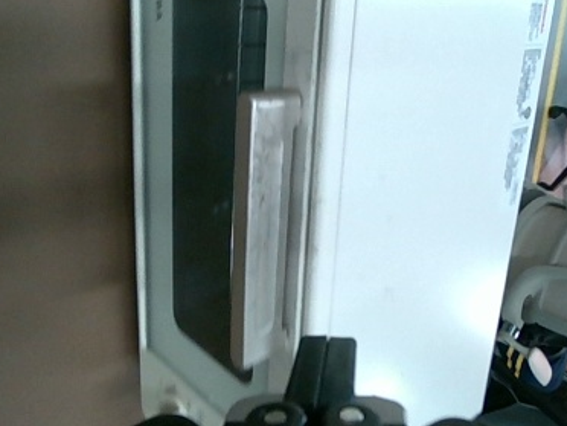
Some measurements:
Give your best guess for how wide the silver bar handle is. About 2.5 centimeters.
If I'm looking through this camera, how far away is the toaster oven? About 30.8 centimeters.
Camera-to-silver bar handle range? About 26.9 centimeters.
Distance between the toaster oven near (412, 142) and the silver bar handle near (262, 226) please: About 9.0 centimeters.
